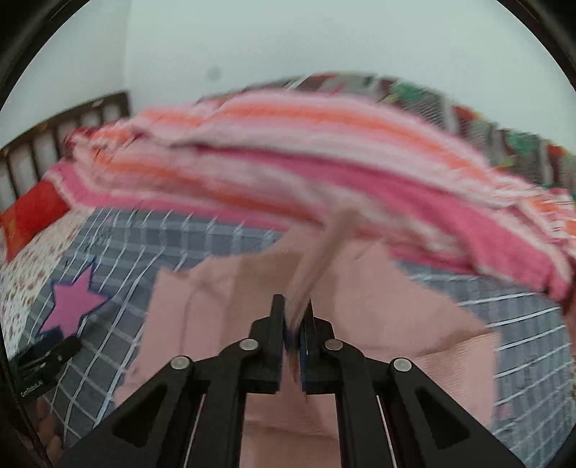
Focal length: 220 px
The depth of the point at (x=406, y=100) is 29.5 centimetres.
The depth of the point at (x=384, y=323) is 22.0 centimetres.
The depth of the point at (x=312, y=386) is 6.2 centimetres.
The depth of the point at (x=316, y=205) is 30.5 centimetres.
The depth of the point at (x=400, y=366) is 6.0 centimetres.
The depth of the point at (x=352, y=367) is 6.3 centimetres.
